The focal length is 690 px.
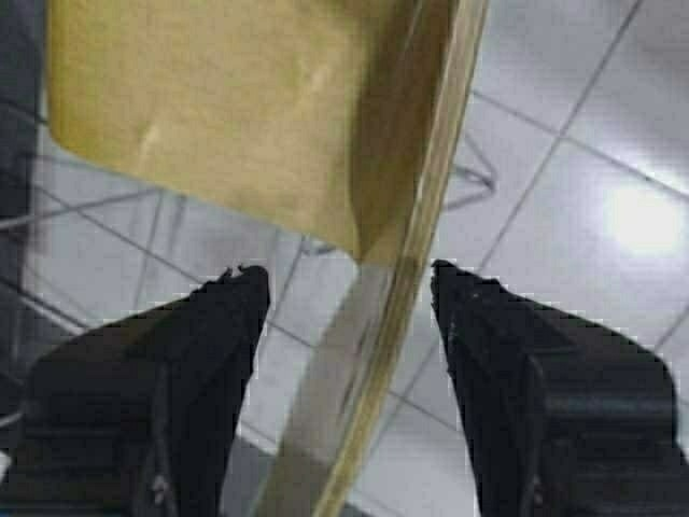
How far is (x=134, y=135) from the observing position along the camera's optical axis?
2.151 feet

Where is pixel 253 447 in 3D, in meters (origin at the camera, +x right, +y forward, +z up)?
(-0.238, 1.384, -0.416)

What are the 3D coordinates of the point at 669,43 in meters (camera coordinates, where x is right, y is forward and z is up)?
(0.350, 0.812, 0.233)

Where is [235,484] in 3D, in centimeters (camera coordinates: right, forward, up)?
(-29.0, 145.6, -51.6)

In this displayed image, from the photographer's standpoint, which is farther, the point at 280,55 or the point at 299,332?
the point at 299,332

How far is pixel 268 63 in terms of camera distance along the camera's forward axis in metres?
0.603

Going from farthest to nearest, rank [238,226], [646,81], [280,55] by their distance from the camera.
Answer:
[238,226] → [646,81] → [280,55]

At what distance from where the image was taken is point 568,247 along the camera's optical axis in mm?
968

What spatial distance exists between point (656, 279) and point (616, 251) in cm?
6.7

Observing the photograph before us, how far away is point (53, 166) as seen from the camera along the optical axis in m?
1.220

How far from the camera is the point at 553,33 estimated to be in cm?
83.6

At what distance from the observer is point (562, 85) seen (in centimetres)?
86.1

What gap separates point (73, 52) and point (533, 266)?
0.655 m

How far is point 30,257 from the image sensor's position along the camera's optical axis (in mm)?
1352

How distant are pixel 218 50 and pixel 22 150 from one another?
0.790m

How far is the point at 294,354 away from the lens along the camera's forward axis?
48.37 inches

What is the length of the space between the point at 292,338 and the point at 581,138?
0.604 metres

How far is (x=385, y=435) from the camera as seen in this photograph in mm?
1247

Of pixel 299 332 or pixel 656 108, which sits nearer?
pixel 656 108

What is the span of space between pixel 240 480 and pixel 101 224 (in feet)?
1.997

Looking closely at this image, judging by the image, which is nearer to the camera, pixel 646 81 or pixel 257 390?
pixel 646 81

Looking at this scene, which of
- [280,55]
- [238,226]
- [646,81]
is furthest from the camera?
[238,226]

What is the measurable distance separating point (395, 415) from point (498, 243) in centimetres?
40.0
